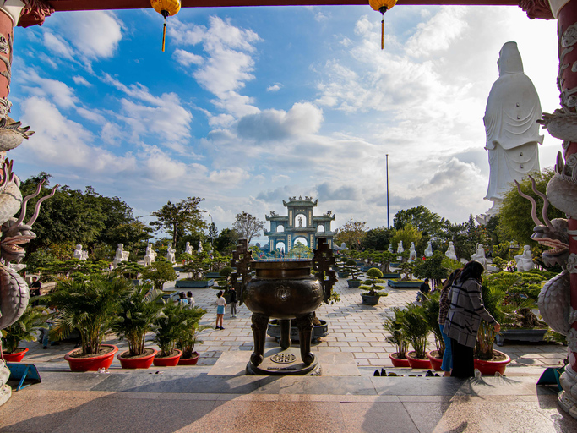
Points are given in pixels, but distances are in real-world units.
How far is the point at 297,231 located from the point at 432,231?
54.9ft

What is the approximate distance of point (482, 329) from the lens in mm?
4157

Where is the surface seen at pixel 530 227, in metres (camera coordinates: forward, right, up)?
(12.62, 9.49, -0.42)

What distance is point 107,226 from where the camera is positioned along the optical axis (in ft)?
106

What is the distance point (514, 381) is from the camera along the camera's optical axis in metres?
3.02

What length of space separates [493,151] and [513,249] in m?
11.5

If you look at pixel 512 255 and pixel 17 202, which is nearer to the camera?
pixel 17 202

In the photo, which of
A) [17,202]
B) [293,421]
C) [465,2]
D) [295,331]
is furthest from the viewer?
[295,331]

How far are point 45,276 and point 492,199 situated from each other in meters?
31.5

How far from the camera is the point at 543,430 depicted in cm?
224

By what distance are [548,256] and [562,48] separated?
5.75ft

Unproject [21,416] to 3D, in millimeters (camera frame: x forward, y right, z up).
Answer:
(2458, -1981, -1484)

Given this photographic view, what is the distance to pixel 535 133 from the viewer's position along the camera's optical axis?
24.7 metres

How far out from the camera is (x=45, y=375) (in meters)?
3.24

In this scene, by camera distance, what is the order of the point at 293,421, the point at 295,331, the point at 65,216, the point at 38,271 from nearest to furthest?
the point at 293,421, the point at 295,331, the point at 38,271, the point at 65,216

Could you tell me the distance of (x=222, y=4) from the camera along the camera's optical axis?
421cm

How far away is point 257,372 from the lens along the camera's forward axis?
342 centimetres

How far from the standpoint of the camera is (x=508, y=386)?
114 inches

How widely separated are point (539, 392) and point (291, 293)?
2.32m

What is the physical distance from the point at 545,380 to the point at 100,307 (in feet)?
16.4

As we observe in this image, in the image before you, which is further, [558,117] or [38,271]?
[38,271]

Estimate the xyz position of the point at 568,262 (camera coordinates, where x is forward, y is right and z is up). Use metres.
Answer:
(2.56, 2.24, -0.37)

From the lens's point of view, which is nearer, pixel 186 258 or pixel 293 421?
pixel 293 421
